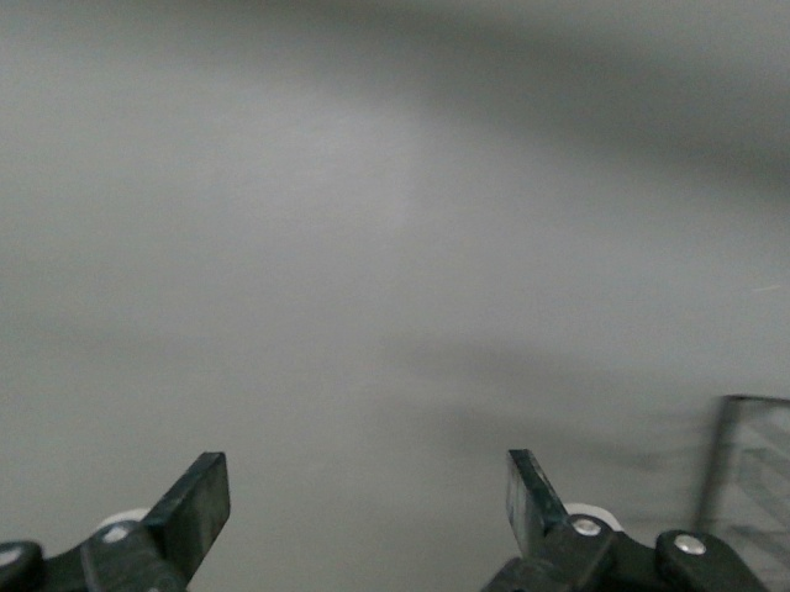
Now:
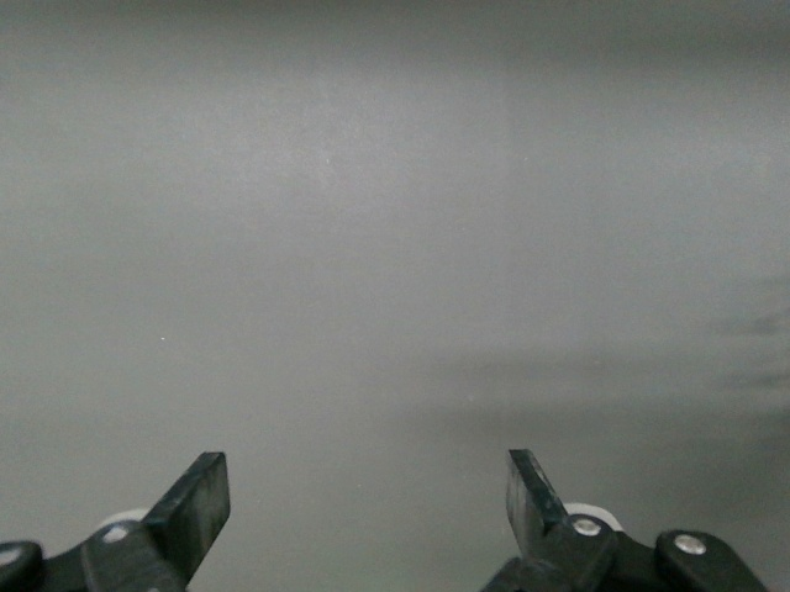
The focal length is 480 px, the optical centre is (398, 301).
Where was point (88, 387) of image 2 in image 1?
out of view
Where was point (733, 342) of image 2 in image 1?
[615, 472]
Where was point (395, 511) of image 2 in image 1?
[215, 567]
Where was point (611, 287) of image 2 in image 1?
[494, 384]
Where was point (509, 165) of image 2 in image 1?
[407, 224]
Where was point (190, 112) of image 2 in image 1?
[66, 83]
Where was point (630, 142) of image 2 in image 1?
[546, 229]
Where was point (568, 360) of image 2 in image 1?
[431, 451]
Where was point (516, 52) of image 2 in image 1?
[440, 99]
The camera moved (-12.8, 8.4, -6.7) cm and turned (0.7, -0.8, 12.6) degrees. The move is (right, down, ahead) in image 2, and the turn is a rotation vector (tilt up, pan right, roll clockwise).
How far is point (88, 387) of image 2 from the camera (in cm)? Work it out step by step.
Same point in image 1: out of view, so can't triangulate
Depth ≈ 61.2 cm
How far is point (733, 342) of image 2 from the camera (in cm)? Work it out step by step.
Same point in image 1: (615, 472)
Lens distortion: small
With the camera's turn undone = (615, 472) rotated by (-0.7, 0.8, -12.6) degrees = (657, 427)
Parallax in y = 427 - 342 = 85 px
Pixels from centre = 427 - 301 = 126 px
Depth = (focal length · move down - pixels from centre · move ahead) / parallax = (480 · 8.4 - 126 · (-6.7)) / 85 = (4032 - (-844.2)) / 85 = 4876.2 / 85 = 57.4 cm
